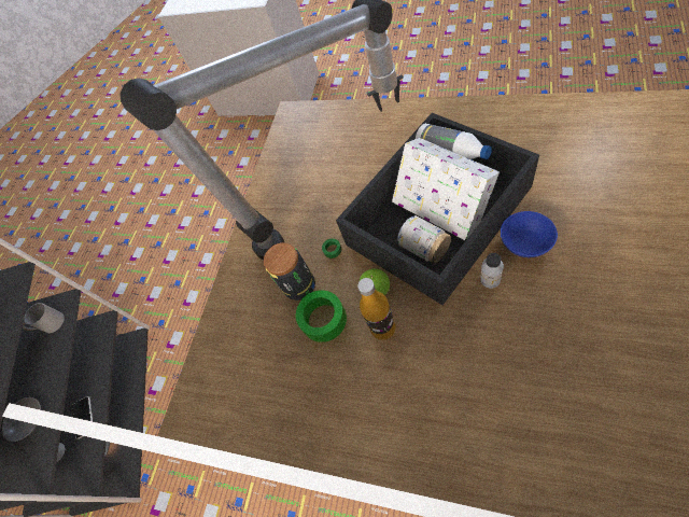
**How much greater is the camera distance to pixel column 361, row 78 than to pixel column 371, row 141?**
51.5 inches.

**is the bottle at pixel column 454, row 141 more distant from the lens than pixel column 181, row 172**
No.

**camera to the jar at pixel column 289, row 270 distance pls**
39.0 inches.

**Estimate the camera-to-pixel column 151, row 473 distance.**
69.1 inches.

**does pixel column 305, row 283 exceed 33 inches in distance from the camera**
Yes.

